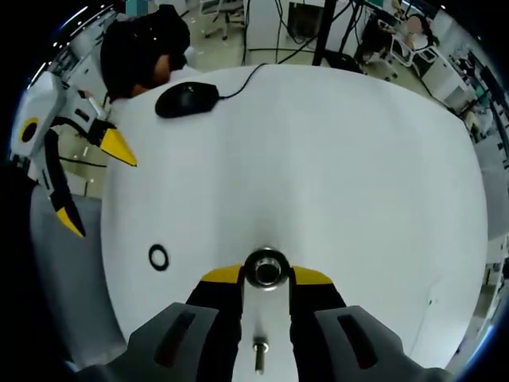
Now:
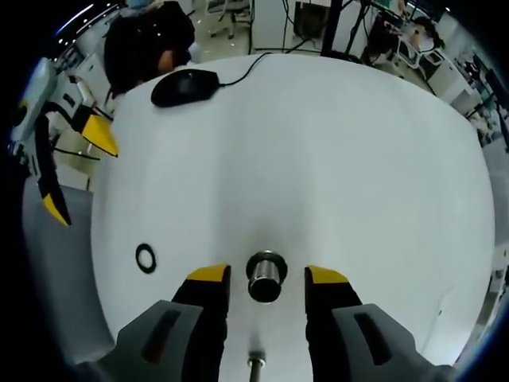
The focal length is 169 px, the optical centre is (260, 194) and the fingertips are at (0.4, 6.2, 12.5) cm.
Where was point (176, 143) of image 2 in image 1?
[183, 154]
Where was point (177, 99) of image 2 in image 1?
[180, 111]
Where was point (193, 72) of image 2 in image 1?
[194, 85]
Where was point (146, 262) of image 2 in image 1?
[159, 261]
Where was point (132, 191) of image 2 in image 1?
[143, 196]
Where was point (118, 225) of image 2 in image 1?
[130, 228]
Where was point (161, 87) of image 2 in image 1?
[164, 100]
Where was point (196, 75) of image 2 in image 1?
[196, 88]
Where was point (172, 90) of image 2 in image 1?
[175, 103]
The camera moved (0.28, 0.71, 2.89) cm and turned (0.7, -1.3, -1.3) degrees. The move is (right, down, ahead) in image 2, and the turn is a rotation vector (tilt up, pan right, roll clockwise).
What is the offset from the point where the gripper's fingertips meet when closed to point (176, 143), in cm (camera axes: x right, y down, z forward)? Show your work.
Match in image 1: (183, 154)
Lens distortion: too large to triangulate
Depth: about 18.2 cm
Right of the camera: about -10.3 cm
Down from the camera: about -6.2 cm
Offset = (right, down, depth) - fingertips = (-10.3, -6.2, 18.2) - (0.4, 6.2, 12.5) = (-10.7, -12.4, 5.7) cm
If I closed now, would that point be between the fingertips? no
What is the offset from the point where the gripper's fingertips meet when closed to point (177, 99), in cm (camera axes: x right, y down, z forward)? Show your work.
Match in image 1: (180, 111)
Lens distortion: too large to triangulate
Depth: about 18.5 cm
Right of the camera: about -11.4 cm
Down from the camera: about -13.1 cm
Offset = (right, down, depth) - fingertips = (-11.4, -13.1, 18.5) - (0.4, 6.2, 12.5) = (-11.8, -19.3, 6.0) cm
If I closed now, would that point be between the fingertips? no
